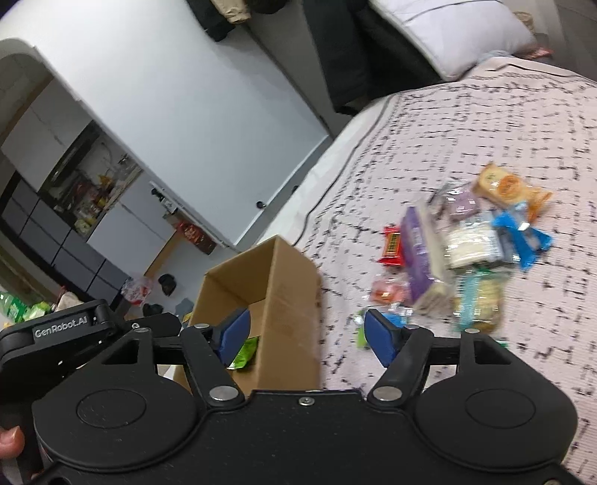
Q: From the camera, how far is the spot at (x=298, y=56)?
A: Approximately 48 in.
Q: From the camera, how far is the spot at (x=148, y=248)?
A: Approximately 89 in.
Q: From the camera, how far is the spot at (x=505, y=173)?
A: Approximately 10 in.
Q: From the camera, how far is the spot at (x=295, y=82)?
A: Approximately 57 in.
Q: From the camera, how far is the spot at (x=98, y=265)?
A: Approximately 93 in.
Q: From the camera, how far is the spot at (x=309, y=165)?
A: Approximately 64 in.
